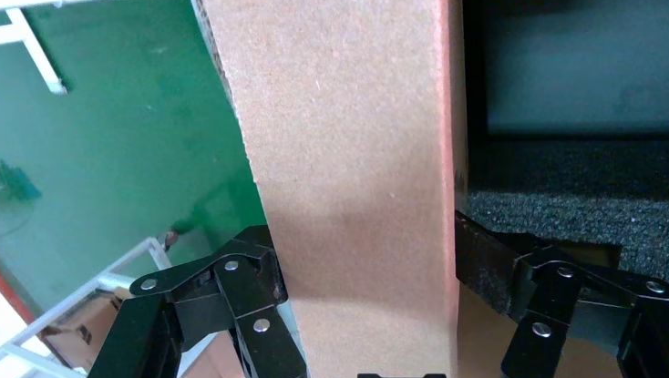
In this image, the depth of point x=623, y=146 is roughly 30.6 cm.
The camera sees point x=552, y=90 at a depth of 32.2 cm.
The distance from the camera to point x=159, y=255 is 171.9 cm.
